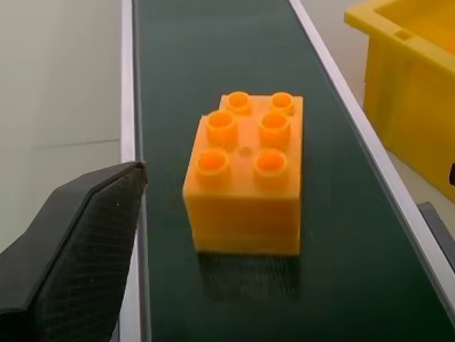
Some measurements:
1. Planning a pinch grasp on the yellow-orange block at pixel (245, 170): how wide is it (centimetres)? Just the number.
3.0
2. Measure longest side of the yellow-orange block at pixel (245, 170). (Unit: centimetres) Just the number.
4.8
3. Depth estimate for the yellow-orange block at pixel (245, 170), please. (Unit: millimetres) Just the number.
122
